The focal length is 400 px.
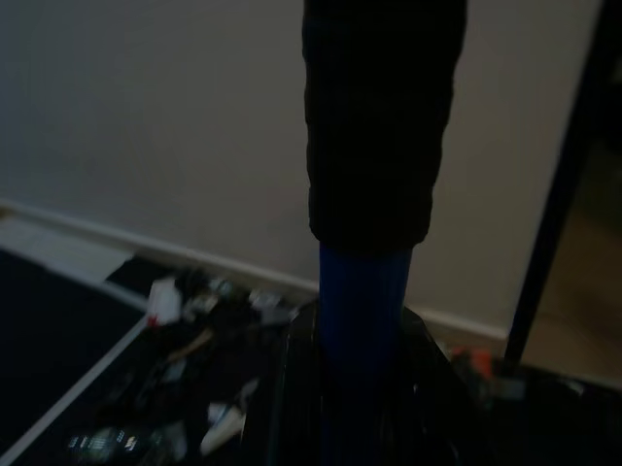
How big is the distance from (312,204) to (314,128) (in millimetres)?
14

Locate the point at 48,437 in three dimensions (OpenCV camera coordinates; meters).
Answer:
(-0.618, 0.477, 0.918)

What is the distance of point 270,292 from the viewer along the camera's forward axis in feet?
3.759

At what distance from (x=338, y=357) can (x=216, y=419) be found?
3.031 feet

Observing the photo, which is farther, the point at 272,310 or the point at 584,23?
the point at 272,310

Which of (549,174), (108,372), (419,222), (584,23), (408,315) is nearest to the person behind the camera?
(419,222)

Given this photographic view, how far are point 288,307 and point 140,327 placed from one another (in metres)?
0.437

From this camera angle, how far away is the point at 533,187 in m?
0.633

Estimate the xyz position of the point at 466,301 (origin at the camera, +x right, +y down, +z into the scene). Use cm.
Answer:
(33.1, 14.9, 85.6)

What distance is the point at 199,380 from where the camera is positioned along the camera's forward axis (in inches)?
38.40

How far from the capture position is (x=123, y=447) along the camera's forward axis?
2.750 ft

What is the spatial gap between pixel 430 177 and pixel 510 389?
932 millimetres

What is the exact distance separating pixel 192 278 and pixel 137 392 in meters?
0.341

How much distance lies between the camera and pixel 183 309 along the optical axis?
1167mm

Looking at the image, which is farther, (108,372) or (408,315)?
(108,372)

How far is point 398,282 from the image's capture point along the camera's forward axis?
0.223 ft

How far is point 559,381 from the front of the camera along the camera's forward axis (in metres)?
0.830

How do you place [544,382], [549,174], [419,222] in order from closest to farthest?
[419,222] → [549,174] → [544,382]

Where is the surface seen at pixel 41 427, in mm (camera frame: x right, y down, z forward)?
(-649, 466, 941)

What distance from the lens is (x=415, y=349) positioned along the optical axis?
0.077 meters

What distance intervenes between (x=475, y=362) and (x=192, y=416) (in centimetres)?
65.1

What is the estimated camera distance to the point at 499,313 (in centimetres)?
83.7

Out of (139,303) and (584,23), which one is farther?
(139,303)
